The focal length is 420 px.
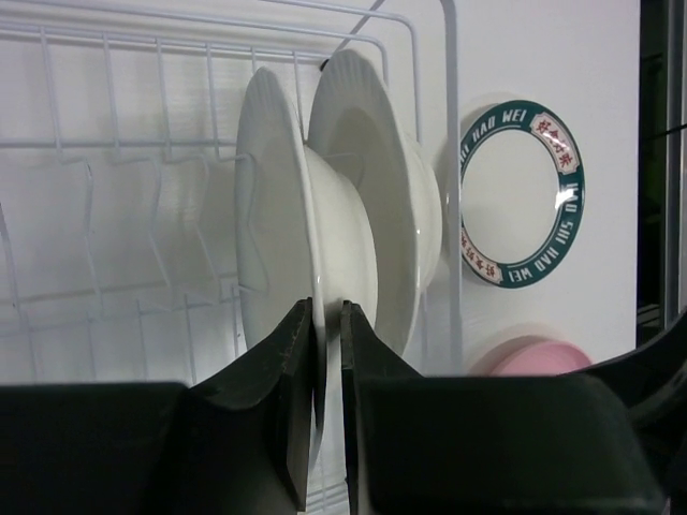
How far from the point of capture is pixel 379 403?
0.108ft

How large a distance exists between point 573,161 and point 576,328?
19.2 cm

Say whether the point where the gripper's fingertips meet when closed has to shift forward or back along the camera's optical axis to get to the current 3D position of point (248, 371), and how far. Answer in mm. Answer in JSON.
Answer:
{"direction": "back", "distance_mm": 64}

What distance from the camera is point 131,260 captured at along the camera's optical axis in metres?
0.286

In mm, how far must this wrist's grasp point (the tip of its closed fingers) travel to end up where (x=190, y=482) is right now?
112

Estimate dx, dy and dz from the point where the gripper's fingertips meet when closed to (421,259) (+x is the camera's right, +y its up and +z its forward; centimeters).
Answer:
(3.8, 1.8, 3.2)

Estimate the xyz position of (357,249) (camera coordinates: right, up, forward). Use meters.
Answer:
(0.004, 0.003, 0.168)

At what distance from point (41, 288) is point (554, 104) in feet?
1.556

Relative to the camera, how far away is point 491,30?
0.387 m

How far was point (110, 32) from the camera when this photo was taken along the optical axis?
266mm

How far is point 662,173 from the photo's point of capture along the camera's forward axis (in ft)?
2.098

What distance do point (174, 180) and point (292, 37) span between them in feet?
0.456

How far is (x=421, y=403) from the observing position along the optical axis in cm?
3.3

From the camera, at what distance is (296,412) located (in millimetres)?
82

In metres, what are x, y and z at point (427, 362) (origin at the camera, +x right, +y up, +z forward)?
(0.077, -0.100, 0.403)

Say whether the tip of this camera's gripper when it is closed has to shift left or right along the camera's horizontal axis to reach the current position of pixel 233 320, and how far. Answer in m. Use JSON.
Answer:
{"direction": "left", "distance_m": 0.079}

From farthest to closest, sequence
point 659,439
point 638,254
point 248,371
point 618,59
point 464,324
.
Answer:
point 638,254
point 618,59
point 464,324
point 659,439
point 248,371

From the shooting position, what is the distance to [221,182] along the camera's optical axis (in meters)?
0.305

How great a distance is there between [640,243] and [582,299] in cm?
11.9

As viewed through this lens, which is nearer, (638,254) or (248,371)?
(248,371)

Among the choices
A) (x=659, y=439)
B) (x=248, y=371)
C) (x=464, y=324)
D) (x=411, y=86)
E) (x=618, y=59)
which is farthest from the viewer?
(x=618, y=59)

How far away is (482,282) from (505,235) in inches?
2.06

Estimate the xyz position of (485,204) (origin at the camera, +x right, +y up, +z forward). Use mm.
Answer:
(133, 52, 404)

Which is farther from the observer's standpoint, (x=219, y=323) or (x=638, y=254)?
(x=638, y=254)

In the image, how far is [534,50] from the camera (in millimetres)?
411

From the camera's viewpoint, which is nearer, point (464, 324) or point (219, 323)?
point (219, 323)

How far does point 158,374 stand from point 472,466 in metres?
0.317
